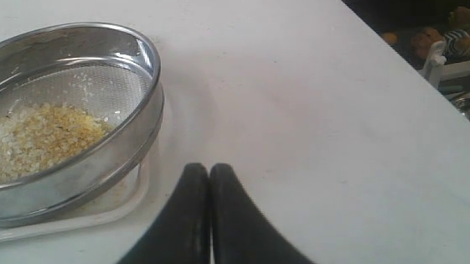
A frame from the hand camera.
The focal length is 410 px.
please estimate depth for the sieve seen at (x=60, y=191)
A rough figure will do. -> approximately 28 cm
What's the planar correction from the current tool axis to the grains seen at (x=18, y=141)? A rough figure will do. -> left by 15 cm, down by 9 cm
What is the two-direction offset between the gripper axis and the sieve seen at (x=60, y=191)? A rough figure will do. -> left by 9 cm, down by 9 cm
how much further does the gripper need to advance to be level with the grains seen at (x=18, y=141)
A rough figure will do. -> approximately 22 cm
